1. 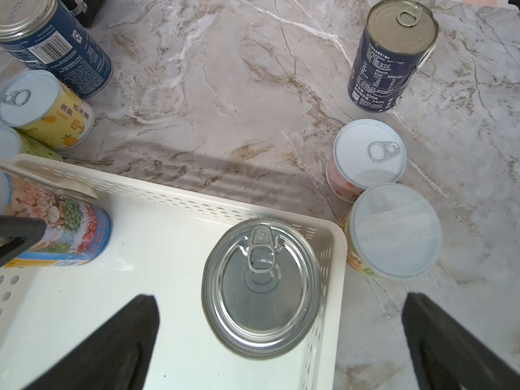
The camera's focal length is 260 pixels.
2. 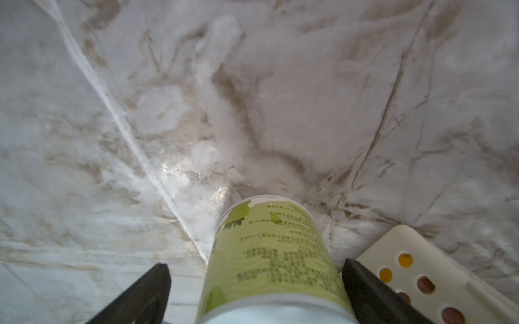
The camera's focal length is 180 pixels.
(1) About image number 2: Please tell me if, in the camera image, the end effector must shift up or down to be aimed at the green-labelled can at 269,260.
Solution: Up.
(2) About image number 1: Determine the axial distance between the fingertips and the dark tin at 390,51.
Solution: That'd be 8.7 inches.
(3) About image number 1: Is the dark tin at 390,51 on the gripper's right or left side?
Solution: Right, no doubt.
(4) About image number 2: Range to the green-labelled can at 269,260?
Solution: 2.7 inches from the camera.
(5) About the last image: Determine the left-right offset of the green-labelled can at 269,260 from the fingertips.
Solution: Roughly 0.2 inches right for the green-labelled can at 269,260.
